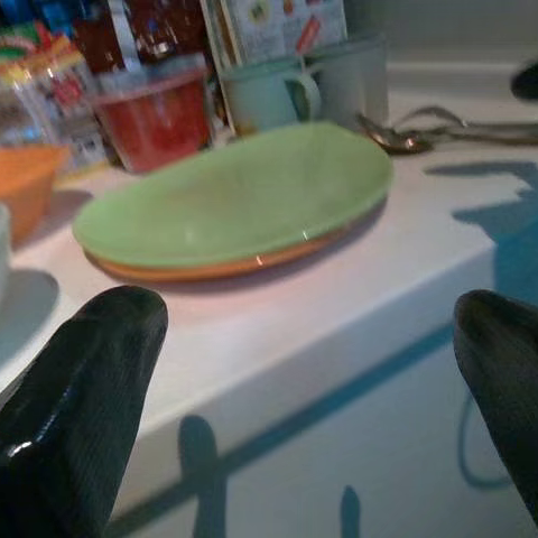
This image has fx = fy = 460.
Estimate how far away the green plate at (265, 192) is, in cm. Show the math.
True span ≈ 20.5 cm
Opposite edges: (87, 251), (384, 154)
Span in pixels = √((384 - 87)² + (251 - 154)²) = 312 px
Depth = focal length · true span / span in pixels = 460 · 20.5 / 312 = 30.2 cm
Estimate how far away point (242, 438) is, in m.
0.20
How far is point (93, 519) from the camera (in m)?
0.07
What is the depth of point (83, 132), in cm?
51.8
